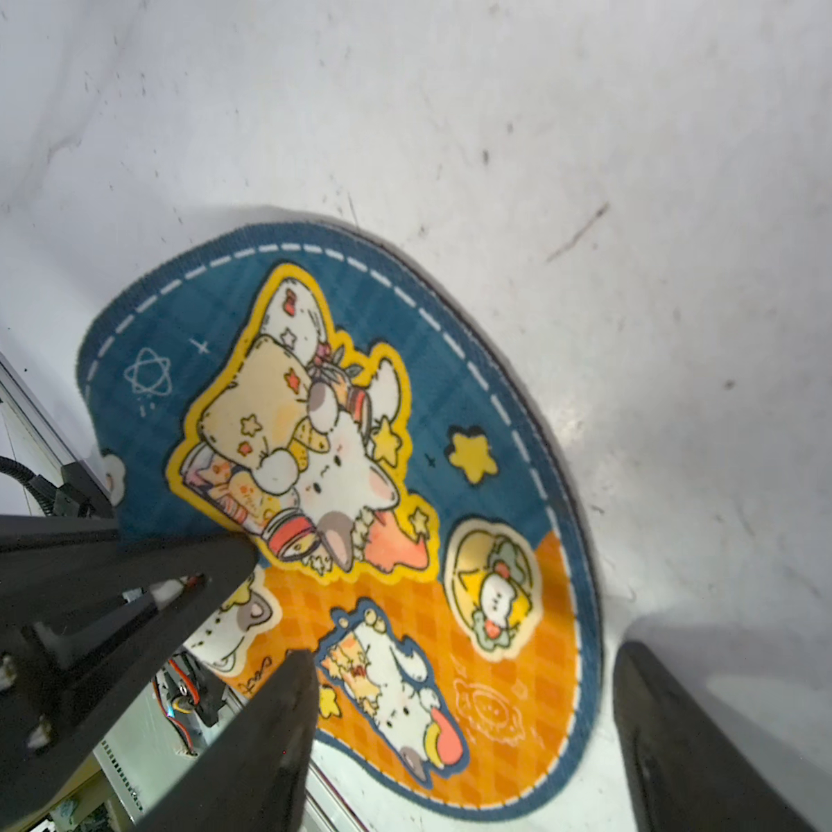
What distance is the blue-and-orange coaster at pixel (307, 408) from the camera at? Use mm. Around 127 mm.
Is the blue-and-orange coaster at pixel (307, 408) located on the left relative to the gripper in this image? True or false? true
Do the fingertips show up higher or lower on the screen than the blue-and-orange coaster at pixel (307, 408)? In the picture, the fingertips appear lower than the blue-and-orange coaster at pixel (307, 408).
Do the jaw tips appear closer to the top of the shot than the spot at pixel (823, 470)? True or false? False.
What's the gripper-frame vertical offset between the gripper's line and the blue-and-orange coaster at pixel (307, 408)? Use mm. Offset is 31 mm up.
